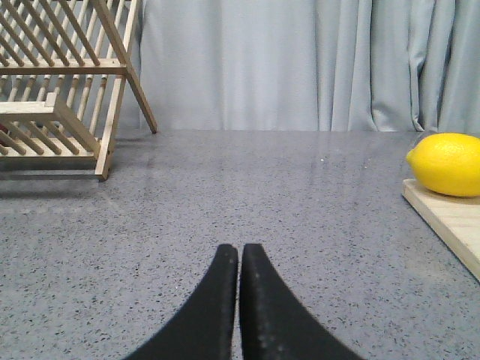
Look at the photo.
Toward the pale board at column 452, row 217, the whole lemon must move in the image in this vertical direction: down.
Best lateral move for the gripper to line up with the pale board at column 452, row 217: right.
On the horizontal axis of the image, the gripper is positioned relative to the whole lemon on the left.
